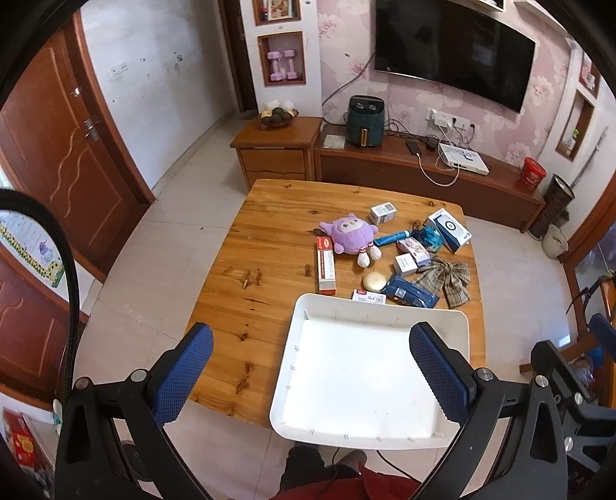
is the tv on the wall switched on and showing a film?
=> no, its screen is black
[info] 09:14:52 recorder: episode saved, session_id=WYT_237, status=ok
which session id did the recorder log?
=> the logged session id is WYT_237.
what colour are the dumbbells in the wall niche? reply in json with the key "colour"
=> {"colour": "pink"}
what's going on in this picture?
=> a living room seen from above, with a plush toy, small boxes and a big empty white tray on a wooden table, a tv on a floral wall, and black gripper parts at the edges.
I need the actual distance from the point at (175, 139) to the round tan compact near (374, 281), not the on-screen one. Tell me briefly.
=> That's roughly 2172 mm.
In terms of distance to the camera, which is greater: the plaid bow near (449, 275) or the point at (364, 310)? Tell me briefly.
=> The plaid bow near (449, 275), I'd say.
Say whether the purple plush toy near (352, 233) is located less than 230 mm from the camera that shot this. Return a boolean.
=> False
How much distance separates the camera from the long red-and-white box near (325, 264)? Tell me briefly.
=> Somewhere near 499 mm.
